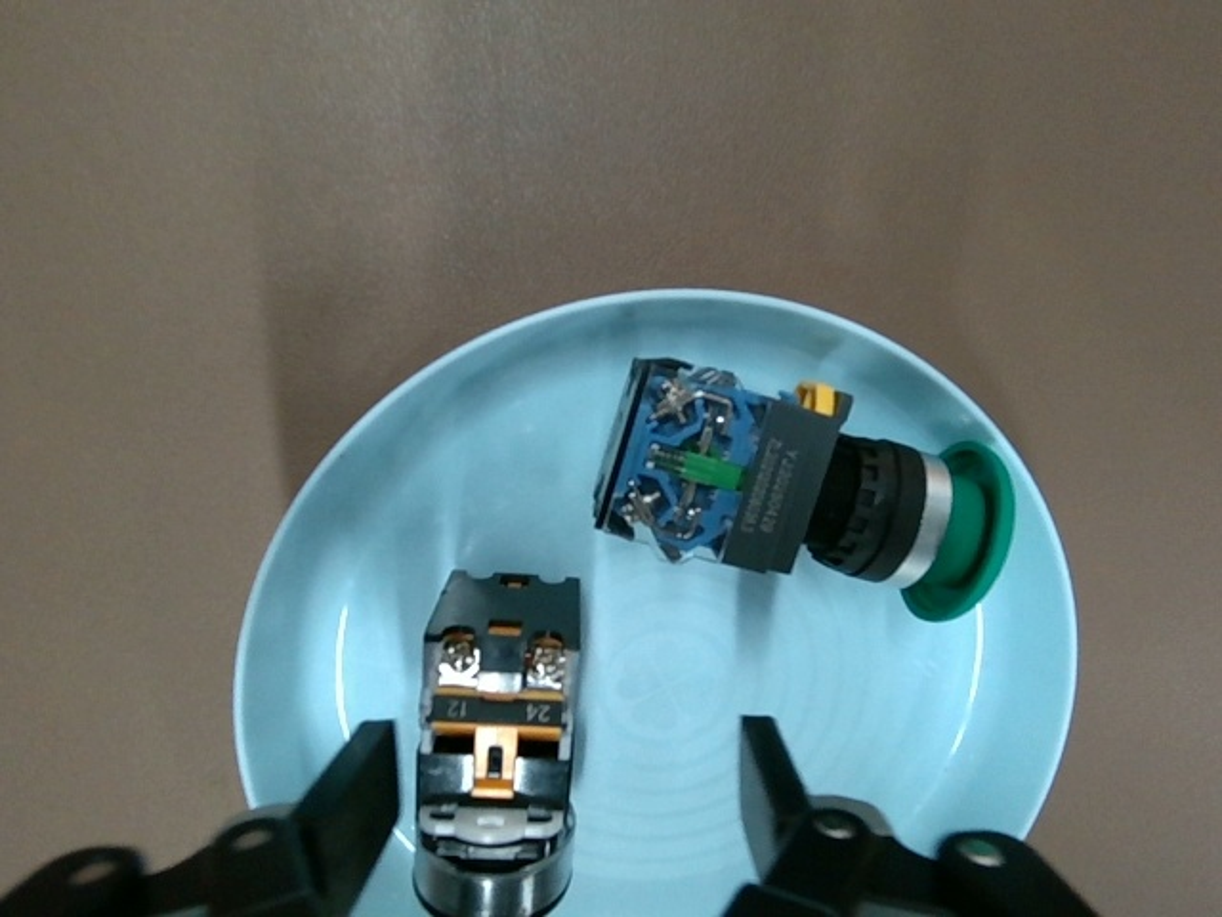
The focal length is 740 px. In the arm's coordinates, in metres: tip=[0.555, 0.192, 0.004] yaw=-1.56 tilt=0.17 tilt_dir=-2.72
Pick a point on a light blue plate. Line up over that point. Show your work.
Light blue plate: at (927, 721)
Spot straight below the gripper: (570, 746)
Gap right in the image ≈ 0.091 m
Gap up in the image ≈ -0.009 m, ignoring height (the point only appears above the landing spot because of the viewpoint)
Image right, in the arm's axes = (cos(yaw), sin(yaw)) = (cos(-1.56), sin(-1.56)) = (0.011, -1.000)
Image up, in the arm's axes = (-sin(yaw), cos(yaw)) = (1.000, 0.011)
Move = gap right * image right + gap up * image up = 0.091 * (0.011, -1.000) + (-0.009) * (1.000, 0.011) = (-0.008, -0.091) m
Target = tip + move = (0.555, 0.192) + (-0.008, -0.091) = (0.547, 0.101) m
Length of the move = sqrt((-0.008)^2 + (-0.091)^2) = 0.091 m
Lined up before moving (within 0.02 m)? 0.091 >= 0.02, so no
